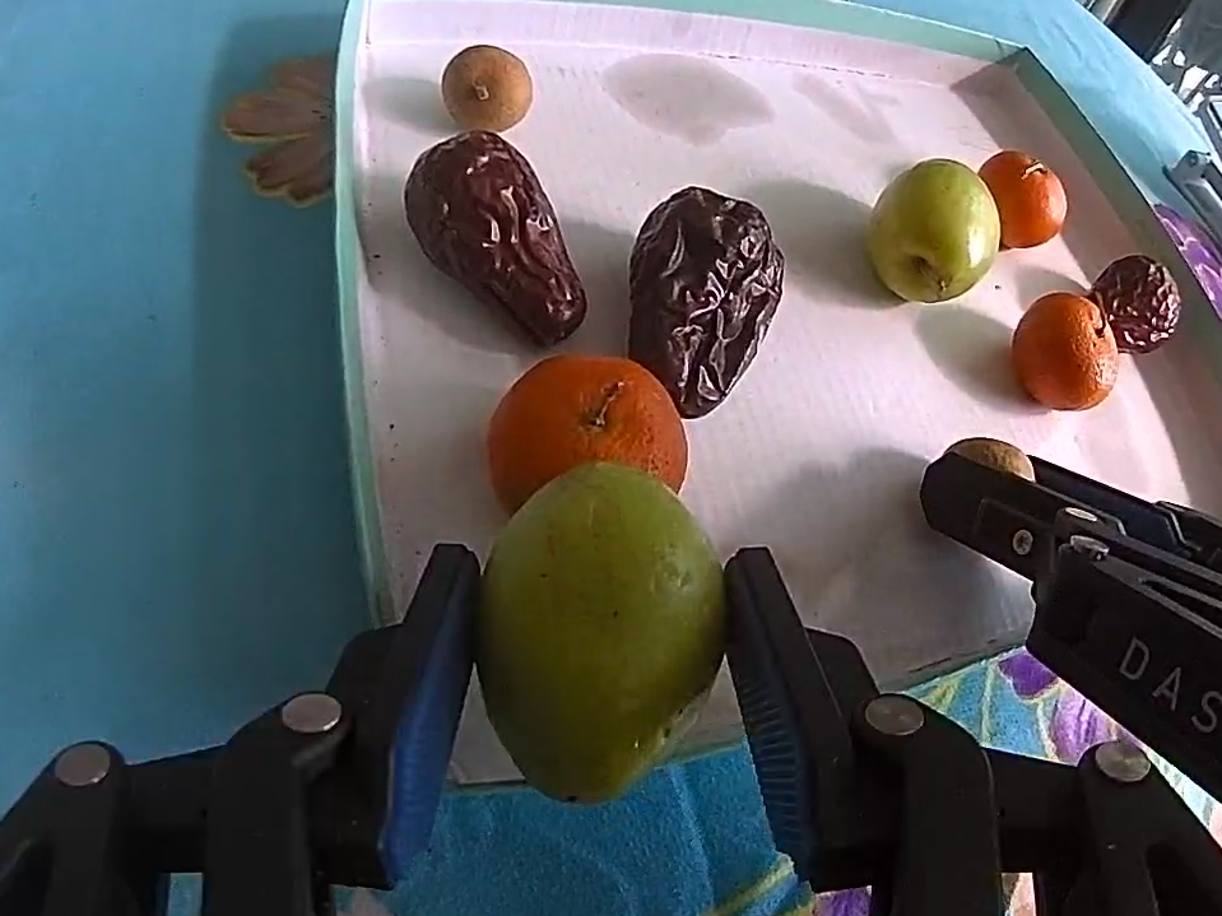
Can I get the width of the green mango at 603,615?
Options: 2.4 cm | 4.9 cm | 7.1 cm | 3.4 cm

3.4 cm

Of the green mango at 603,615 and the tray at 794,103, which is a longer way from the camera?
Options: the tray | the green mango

the tray

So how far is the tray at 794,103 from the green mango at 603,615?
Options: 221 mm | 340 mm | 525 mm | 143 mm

221 mm

